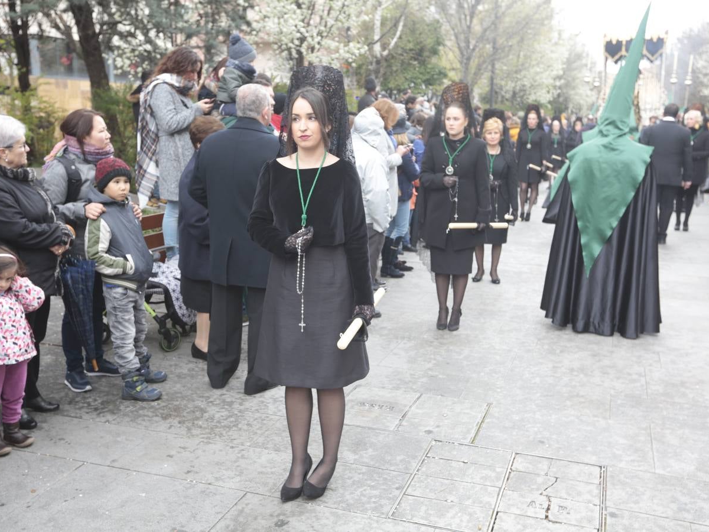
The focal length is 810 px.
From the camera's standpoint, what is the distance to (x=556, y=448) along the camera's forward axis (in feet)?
15.3

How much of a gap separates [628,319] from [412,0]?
2588 cm

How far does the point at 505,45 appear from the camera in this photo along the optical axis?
31.7 metres

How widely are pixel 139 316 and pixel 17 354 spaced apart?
1168 millimetres

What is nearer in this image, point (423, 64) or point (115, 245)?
point (115, 245)

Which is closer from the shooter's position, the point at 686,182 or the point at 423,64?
the point at 686,182

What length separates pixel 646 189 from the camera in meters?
7.14

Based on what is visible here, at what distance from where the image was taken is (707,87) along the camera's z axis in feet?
169

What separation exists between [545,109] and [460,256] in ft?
147

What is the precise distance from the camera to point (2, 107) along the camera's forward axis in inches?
490

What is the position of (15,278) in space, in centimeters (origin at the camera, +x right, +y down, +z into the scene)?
(-188, 7, 446)

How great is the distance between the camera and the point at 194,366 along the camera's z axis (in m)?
6.04

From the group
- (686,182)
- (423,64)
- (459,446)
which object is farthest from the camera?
(423,64)

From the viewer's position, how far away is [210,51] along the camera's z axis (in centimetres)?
1598

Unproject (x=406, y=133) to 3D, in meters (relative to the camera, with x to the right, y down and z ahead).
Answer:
(0.61, -1.56, 9.51)

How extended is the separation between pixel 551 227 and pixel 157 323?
9061 mm

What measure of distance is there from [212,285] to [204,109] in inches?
77.0

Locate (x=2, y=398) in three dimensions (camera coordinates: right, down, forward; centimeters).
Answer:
(-195, 73, 444)

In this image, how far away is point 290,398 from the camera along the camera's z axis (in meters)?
3.91

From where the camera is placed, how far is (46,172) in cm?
523

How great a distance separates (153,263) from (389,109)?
9.59 ft

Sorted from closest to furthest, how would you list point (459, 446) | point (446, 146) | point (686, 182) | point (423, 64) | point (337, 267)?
point (337, 267), point (459, 446), point (446, 146), point (686, 182), point (423, 64)

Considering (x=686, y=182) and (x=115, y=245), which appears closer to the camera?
(x=115, y=245)
